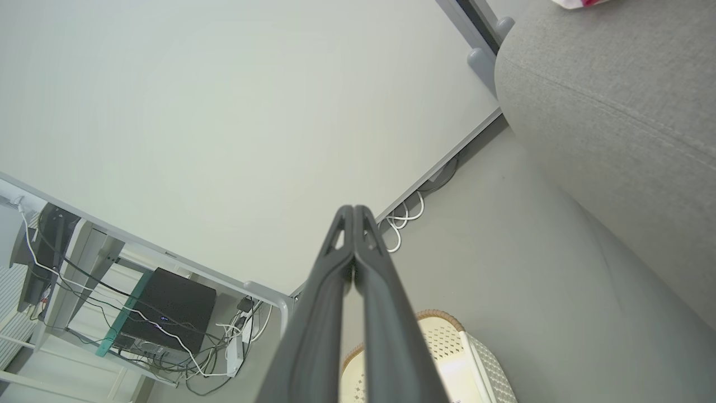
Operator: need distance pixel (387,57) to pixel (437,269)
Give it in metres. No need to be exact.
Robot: 0.51 metres
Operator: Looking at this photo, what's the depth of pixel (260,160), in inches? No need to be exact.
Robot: 27 inches
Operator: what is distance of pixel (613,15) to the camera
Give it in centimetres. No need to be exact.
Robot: 21 centimetres
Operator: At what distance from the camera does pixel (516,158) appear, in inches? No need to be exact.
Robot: 26 inches
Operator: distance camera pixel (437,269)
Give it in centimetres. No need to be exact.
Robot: 67 centimetres
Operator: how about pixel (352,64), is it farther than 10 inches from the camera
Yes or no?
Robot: Yes
